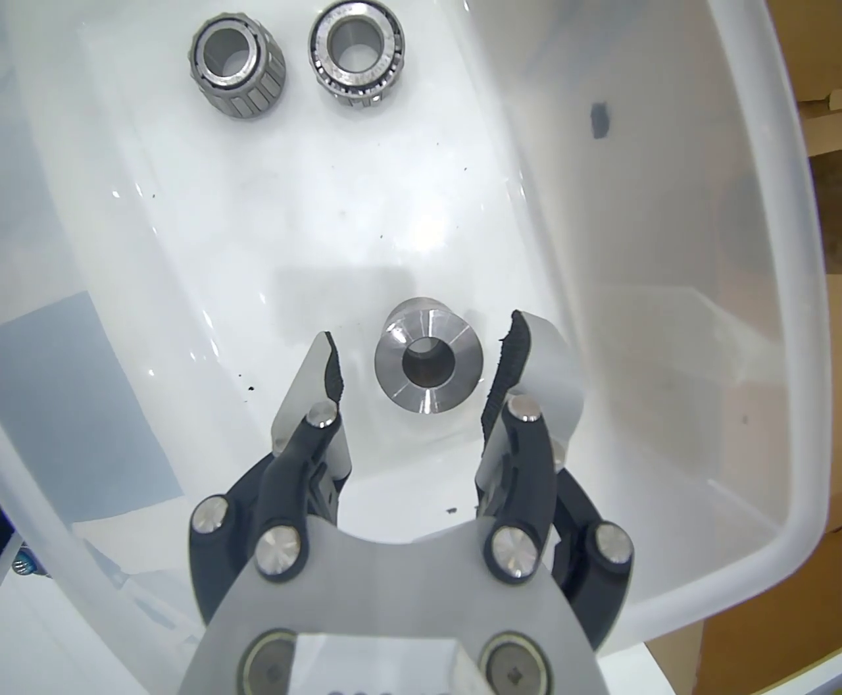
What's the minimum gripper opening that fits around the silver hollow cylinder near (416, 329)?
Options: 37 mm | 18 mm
37 mm
